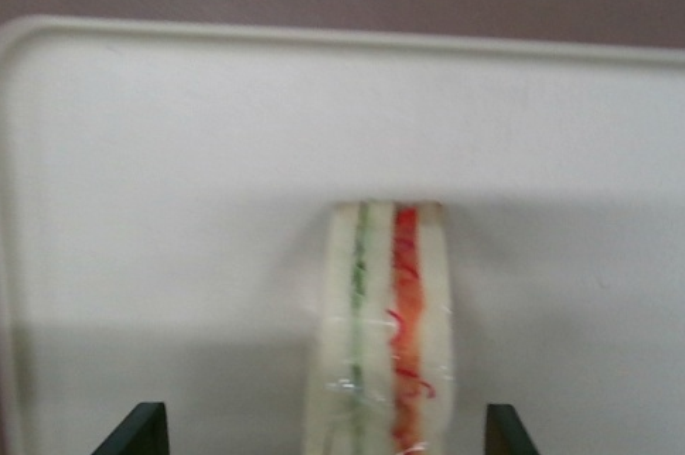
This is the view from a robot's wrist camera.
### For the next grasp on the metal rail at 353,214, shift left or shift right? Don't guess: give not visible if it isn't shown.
not visible

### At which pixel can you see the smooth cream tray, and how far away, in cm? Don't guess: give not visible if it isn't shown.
128,173, 24.4 centimeters

